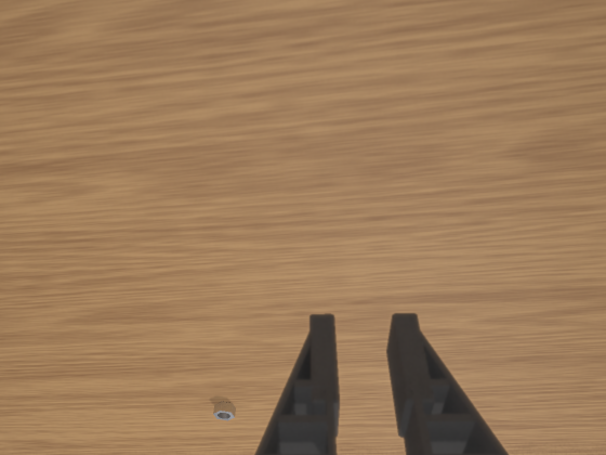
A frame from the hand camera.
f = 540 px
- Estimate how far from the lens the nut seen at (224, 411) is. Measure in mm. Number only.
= 356
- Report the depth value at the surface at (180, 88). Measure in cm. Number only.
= 19.6
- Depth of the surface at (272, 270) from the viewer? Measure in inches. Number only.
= 10.4
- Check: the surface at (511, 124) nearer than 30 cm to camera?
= Yes.
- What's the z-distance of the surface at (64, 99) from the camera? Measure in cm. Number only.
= 20.1
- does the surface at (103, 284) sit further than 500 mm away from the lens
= No.
